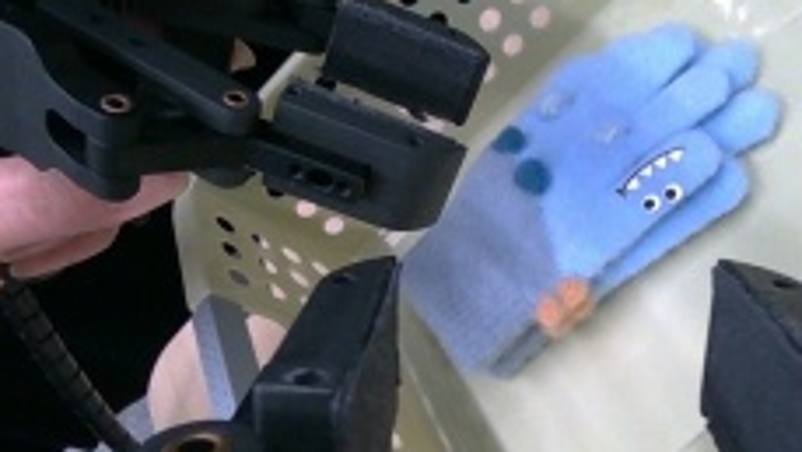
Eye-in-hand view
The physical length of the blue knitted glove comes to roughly 14.1 centimeters.
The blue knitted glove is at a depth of 24.6 centimeters.
